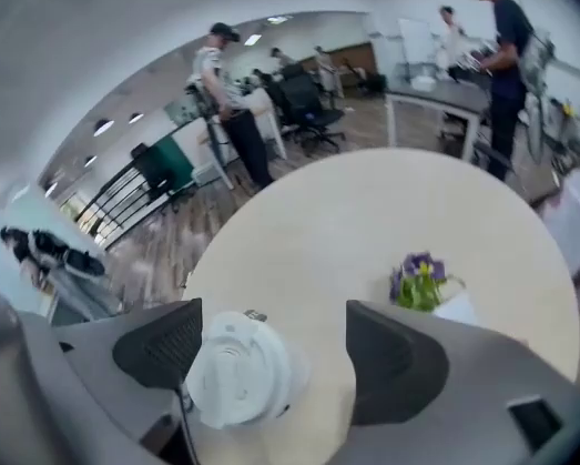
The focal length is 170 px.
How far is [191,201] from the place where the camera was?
235.7cm

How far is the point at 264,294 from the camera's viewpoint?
1.134ft

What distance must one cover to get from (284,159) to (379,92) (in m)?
3.838

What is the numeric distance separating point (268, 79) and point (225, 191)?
1780 mm

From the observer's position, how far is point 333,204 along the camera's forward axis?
457 mm

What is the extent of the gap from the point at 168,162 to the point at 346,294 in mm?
3159

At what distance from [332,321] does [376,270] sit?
0.129 m

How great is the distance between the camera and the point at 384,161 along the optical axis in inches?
20.21

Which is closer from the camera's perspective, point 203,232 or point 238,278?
point 238,278

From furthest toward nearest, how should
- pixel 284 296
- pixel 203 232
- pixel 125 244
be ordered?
pixel 125 244
pixel 203 232
pixel 284 296

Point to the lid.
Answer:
(237, 367)

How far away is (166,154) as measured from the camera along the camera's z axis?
2171 millimetres

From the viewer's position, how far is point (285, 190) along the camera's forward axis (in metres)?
0.557

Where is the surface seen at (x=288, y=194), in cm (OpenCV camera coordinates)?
(-0.2, -12.3, 53.9)

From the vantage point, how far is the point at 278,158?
2384mm

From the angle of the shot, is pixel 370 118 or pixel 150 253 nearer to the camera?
pixel 150 253

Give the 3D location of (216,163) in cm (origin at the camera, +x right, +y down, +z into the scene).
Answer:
(-92.7, -87.8, 190.8)

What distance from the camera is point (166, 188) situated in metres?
2.136
